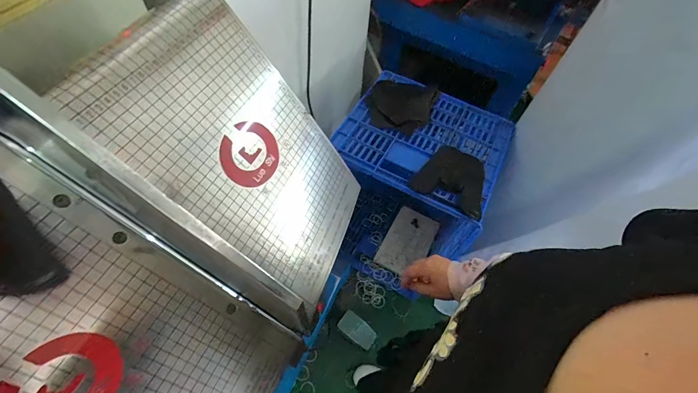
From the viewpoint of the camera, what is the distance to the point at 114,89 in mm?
299

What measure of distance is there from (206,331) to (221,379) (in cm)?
5.4

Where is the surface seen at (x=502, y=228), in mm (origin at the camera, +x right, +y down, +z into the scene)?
(478, 99, 1037)

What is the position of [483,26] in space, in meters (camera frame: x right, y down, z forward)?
(0.426, -0.538, 1.049)

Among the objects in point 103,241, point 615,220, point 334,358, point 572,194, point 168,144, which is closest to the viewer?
point 103,241

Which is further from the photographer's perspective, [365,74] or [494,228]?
[365,74]

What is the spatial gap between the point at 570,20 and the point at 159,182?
1376 mm

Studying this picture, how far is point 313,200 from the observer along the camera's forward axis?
0.459 meters

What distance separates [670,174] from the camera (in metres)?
0.735

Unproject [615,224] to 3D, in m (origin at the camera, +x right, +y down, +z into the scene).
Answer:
(0.618, 0.064, 0.769)

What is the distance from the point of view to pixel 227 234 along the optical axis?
1.188ft

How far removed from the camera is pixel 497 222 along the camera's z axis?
1029 mm

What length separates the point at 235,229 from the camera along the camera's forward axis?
0.370 meters

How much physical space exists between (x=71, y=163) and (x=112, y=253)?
8.1 cm

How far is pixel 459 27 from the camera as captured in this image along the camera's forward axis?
1.142 metres

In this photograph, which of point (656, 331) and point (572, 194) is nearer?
point (656, 331)

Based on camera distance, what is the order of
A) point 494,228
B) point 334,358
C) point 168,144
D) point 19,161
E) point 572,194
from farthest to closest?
point 334,358 > point 494,228 > point 572,194 > point 168,144 > point 19,161

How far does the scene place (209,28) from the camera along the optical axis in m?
0.366

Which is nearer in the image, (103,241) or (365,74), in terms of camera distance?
(103,241)

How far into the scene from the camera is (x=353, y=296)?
1.284 m

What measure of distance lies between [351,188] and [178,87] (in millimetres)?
283

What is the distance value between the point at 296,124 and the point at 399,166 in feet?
1.512

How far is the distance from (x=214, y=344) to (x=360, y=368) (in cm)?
93.8
